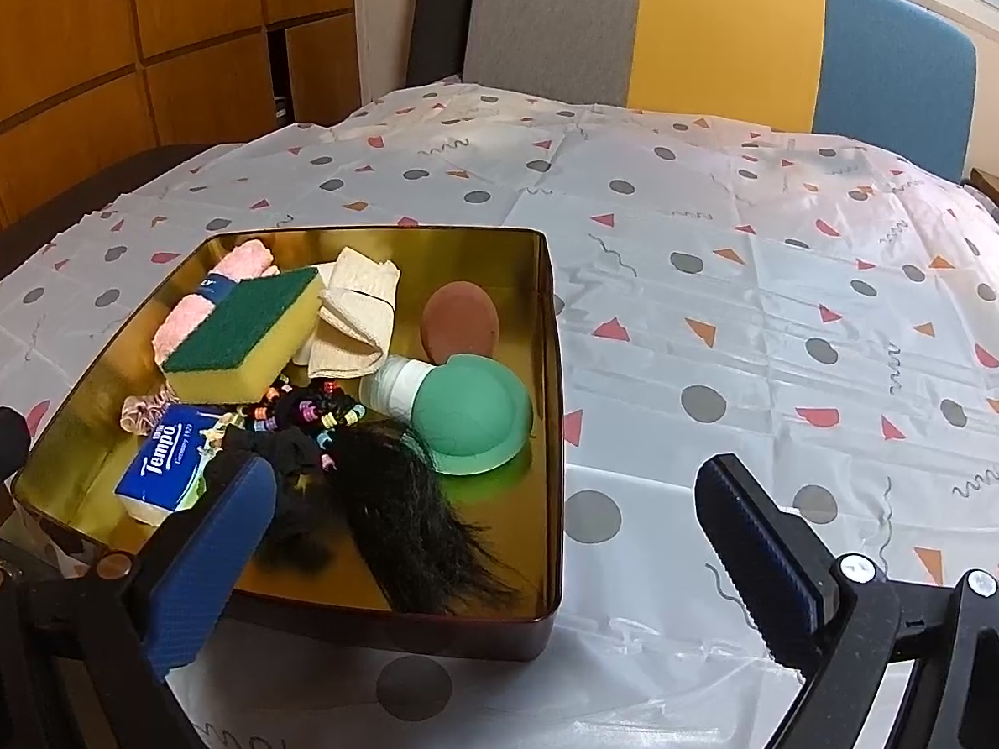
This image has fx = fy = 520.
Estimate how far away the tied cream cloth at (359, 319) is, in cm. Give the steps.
Actual size ≈ 4.1 cm
Endpoints: (319, 310), (392, 327)
Size in the image = √((392 − 319)² + (327 − 310)²) = 75 px
Depth = focal length × actual size / size in the image = 520 × 4.1 / 75 = 28.4 cm
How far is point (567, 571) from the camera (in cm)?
21.5
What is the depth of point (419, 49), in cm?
118.9
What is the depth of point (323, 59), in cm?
131.3
